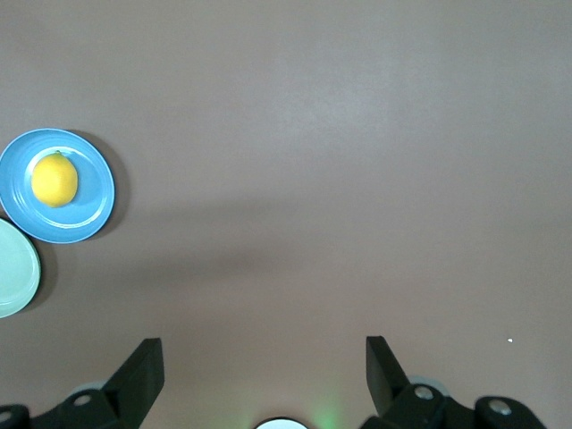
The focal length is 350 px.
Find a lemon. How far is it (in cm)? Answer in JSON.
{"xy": [55, 180], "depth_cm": 55.1}
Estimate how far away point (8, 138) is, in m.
0.596
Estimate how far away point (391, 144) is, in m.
0.603
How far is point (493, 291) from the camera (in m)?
0.658
